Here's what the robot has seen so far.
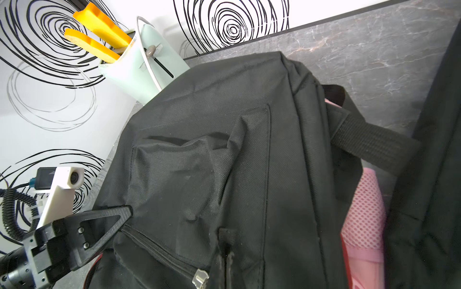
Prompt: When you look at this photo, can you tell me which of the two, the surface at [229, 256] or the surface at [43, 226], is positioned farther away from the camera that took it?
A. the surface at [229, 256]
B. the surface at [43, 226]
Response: B. the surface at [43, 226]

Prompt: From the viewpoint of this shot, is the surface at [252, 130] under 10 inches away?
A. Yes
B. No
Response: A. Yes

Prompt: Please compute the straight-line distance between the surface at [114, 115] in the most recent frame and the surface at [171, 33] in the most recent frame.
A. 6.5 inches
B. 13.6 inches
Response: B. 13.6 inches

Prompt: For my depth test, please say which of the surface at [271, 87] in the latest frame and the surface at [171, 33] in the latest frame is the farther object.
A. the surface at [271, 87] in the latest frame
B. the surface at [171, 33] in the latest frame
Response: B. the surface at [171, 33] in the latest frame

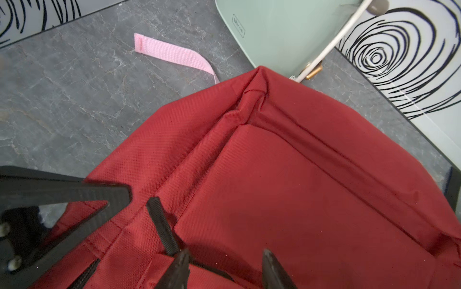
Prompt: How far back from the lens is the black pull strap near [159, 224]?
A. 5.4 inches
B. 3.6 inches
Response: A. 5.4 inches

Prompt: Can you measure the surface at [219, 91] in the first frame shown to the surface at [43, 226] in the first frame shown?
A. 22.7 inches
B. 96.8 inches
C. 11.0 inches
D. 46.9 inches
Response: C. 11.0 inches

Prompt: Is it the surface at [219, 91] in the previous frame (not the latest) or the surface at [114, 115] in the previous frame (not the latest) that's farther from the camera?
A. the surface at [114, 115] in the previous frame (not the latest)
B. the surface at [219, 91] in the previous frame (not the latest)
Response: A. the surface at [114, 115] in the previous frame (not the latest)

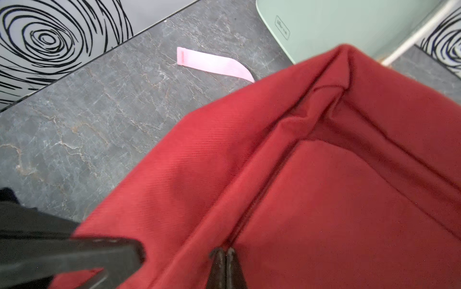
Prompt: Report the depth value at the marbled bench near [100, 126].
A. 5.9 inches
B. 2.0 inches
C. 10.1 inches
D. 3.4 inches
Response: C. 10.1 inches

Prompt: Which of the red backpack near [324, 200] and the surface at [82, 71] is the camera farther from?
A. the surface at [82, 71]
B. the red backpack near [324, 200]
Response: A. the surface at [82, 71]

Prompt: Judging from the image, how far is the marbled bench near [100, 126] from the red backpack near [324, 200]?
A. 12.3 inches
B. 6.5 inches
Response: A. 12.3 inches

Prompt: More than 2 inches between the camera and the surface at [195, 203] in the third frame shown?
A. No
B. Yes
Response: B. Yes

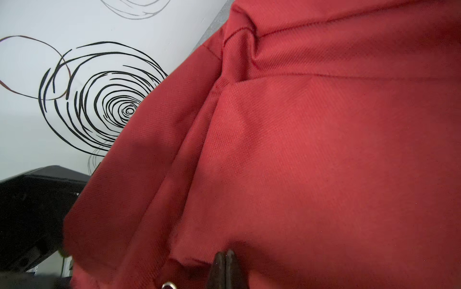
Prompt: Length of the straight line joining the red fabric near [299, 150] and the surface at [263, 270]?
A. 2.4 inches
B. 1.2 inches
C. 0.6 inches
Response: A. 2.4 inches

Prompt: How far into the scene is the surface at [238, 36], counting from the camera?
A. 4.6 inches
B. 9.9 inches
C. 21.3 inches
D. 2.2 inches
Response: A. 4.6 inches

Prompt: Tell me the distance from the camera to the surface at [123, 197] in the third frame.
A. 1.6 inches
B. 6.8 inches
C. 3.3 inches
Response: C. 3.3 inches

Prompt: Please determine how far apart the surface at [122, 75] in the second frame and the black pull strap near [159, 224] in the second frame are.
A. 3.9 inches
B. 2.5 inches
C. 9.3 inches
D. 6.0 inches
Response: C. 9.3 inches

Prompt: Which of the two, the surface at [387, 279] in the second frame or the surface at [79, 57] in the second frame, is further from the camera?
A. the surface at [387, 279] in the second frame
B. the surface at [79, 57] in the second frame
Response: B. the surface at [79, 57] in the second frame

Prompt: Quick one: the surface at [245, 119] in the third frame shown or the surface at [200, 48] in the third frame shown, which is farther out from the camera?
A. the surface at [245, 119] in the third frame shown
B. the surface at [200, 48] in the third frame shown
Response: B. the surface at [200, 48] in the third frame shown

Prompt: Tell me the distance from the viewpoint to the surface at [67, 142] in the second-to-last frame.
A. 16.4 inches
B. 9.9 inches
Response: B. 9.9 inches

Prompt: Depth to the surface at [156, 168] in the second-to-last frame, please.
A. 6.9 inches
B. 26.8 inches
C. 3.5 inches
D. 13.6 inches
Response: C. 3.5 inches

